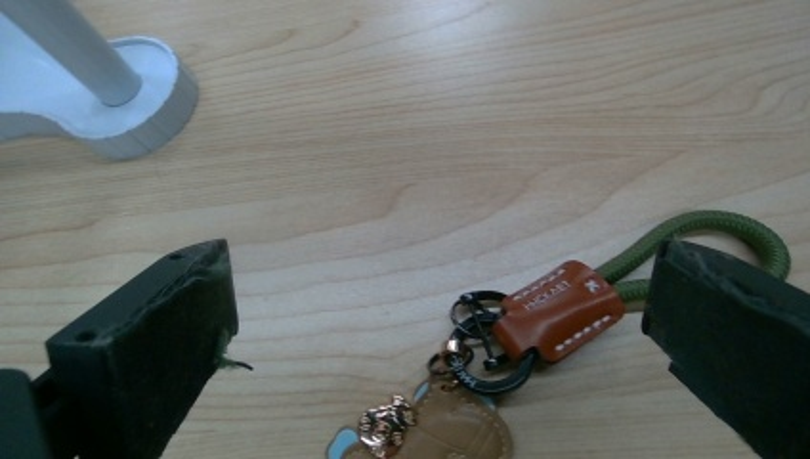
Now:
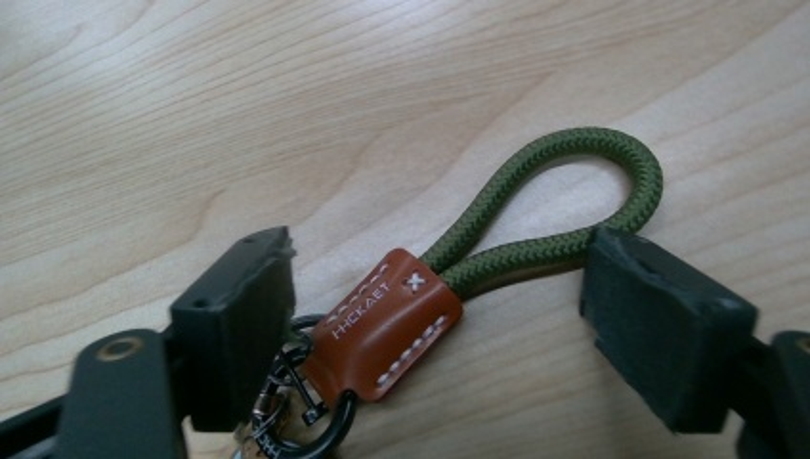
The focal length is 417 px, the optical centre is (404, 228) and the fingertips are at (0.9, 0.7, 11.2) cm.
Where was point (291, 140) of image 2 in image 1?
[473, 157]
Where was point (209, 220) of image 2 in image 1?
[399, 205]
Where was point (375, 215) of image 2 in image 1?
[539, 227]
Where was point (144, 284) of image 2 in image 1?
[339, 243]
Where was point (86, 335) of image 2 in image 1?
[287, 275]
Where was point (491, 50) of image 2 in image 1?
[639, 125]
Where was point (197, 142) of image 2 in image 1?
[392, 142]
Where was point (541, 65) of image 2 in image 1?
[677, 144]
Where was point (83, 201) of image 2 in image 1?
[287, 168]
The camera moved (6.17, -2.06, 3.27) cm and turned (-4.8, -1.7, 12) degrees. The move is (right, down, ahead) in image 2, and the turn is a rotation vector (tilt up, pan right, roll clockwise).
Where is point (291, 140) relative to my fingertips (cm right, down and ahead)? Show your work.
Same point in image 1: (473, 157)
Lens distortion: small
Corrected for the turn = (473, 157) rotated by (4.8, 1.7, -12) degrees = (467, 106)
Shift in x = 467 − 291 = 176 px
Pixels from centre = 467 − 404 = 63 px
Depth = (focal length × move right − pixels from centre × move ahead) ÷ shift = (417 × 6.17 − 63 × 3.27) ÷ 176 = (2572.89 − 206.01) ÷ 176 = 2366.88 ÷ 176 = 13.4 cm
Right of the camera = (x − centre x) × depth ÷ focal length = (291 − 404) × 13.4 ÷ 417 = -3.6 cm
Down from the camera = (y − centre y) × depth ÷ focal length = (140 − 228) × 13.4 ÷ 417 = -2.8 cm
From the fingertips = (right, down, depth) − fingertips = (-3.6, -2.8, 13.4) − (0.9, 0.7, 11.2) = (-4.5, -3.5, 2.2) cm
If I closed now, would that point be between the fingertips? no
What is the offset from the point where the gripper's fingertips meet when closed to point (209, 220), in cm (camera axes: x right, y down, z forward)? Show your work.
Same point in image 1: (399, 205)
Lens distortion: small
Corrected for the turn = (399, 205) rotated by (4.8, 1.7, -12) degrees = (403, 170)
Shift in x = 403 − 209 = 194 px
Pixels from centre = 403 − 404 = -1 px
Depth = (focal length × move right − pixels from centre × move ahead) ÷ shift = (417 × 6.17 − (-1) × 3.27) ÷ 194 = (2572.89 − (-3.27)) ÷ 194 = 2576.16 ÷ 194 = 13.3 cm
Right of the camera = (x − centre x) × depth ÷ focal length = (209 − 404) × 13.3 ÷ 417 = -6.2 cm
Down from the camera = (y − centre y) × depth ÷ focal length = (220 − 228) × 13.3 ÷ 417 = -0.3 cm
From the fingertips = (right, down, depth) − fingertips = (-6.2, -0.3, 13.3) − (0.9, 0.7, 11.2) = (-7.1, -1.0, 2.1) cm
If I closed now, would that point be between the fingertips? no
